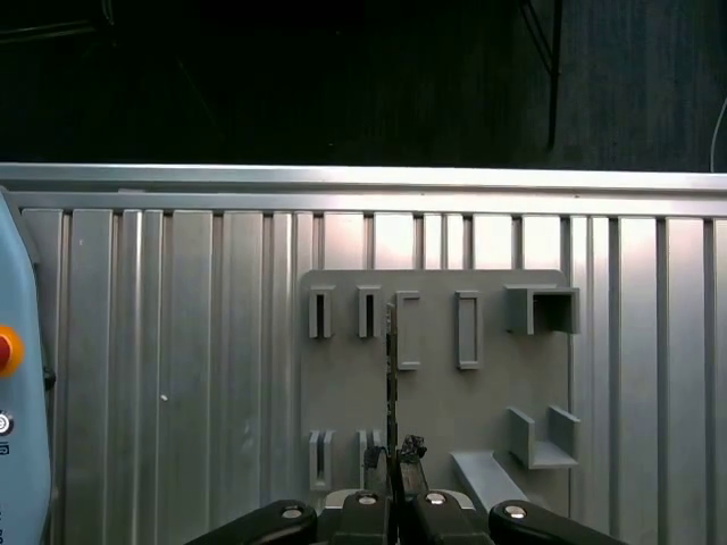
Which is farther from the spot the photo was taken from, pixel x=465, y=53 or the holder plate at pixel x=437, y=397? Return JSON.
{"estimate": "pixel x=465, y=53"}
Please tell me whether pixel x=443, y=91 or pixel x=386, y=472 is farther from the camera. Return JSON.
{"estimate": "pixel x=443, y=91"}
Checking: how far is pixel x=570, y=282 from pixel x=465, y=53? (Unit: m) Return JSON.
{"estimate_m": 1.054}
